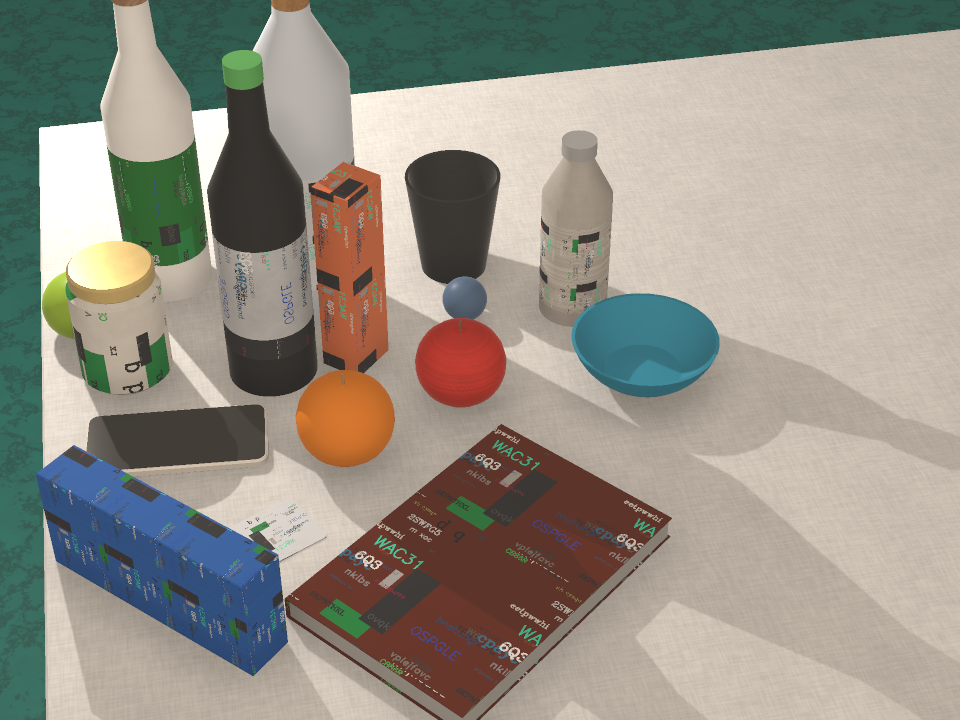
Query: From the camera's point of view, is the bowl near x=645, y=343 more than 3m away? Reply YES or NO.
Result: NO
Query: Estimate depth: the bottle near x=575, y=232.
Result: 1.43m
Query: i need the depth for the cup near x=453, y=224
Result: 1.49m
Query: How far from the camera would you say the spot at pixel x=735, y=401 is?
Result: 1.42m
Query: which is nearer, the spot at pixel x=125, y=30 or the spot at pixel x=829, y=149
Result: The spot at pixel x=125, y=30
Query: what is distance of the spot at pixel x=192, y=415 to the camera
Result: 1.39m
